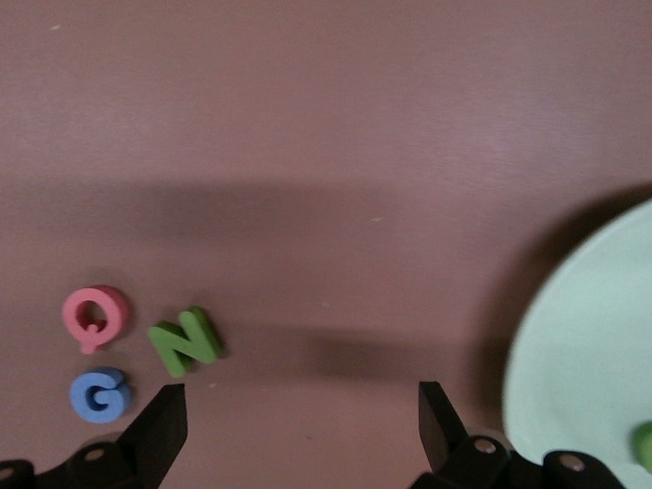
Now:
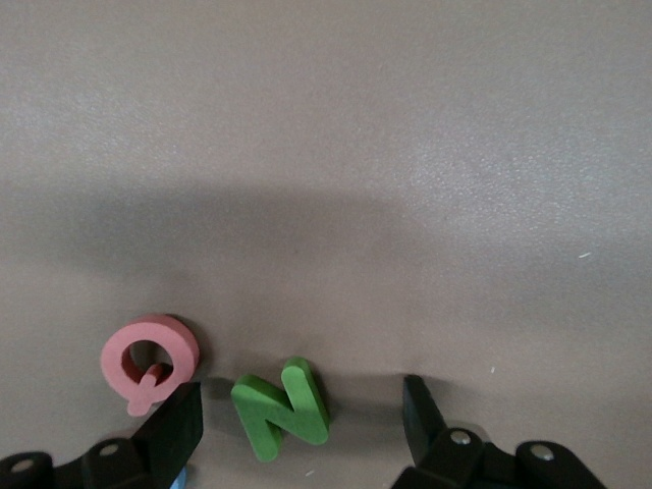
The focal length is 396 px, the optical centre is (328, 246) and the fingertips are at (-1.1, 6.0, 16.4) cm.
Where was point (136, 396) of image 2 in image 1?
[85, 340]
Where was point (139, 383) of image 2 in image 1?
[87, 330]
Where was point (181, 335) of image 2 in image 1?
[113, 299]
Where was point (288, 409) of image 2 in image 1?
[187, 340]
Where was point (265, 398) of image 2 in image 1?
[171, 334]
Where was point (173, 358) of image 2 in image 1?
[108, 313]
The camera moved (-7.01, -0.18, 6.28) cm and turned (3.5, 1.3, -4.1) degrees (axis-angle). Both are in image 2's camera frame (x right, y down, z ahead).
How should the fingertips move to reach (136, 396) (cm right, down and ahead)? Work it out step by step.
Match in image 1: (85, 340)
Lens distortion: small
Without the rotation = (85, 340) rotated by (-3.5, -1.3, 4.1) degrees = (61, 349)
Parallax in x = 61 - 136 = -75 px
Pixels from centre = 61 - 328 = -267 px
Depth = (focal length · move right - pixels from centre · move ahead) / parallax = (396 · (-7.01) - (-267) · 6.28) / (-75) = (-2775.96 - (-1676.76)) / (-75) = -1099.2 / (-75) = 14.7 cm
Right of the camera ≈ -7.2 cm
Down from the camera ≈ 5.7 cm
Offset = (right, down, depth) - fingertips = (-7.2, 5.7, 14.7) - (-1.1, 6.0, 16.4) = (-6.1, -0.3, -1.7) cm
Would the fingertips close on that exact spot? no
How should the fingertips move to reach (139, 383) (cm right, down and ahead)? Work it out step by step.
Match in image 1: (87, 330)
Lens distortion: small
Without the rotation = (87, 330) rotated by (-3.5, -1.3, 4.1) degrees = (65, 339)
Parallax in x = 65 - 139 = -74 px
Pixels from centre = 65 - 328 = -263 px
Depth = (focal length · move right - pixels from centre · move ahead) / parallax = (396 · (-7.01) - (-263) · 6.28) / (-74) = (-2775.96 - (-1651.64)) / (-74) = -1124.32 / (-74) = 15.2 cm
Right of the camera = (x - centre x) · depth / focal length = (139 - 328) · 15.2 / 396 = -7.3 cm
Down from the camera = (y - centre y) · depth / focal length = (383 - 246) · 15.2 / 396 = 5.3 cm
Offset = (right, down, depth) - fingertips = (-7.3, 5.3, 15.2) - (-1.1, 6.0, 16.4) = (-6.2, -0.7, -1.2) cm
Would the fingertips close on that exact spot? no
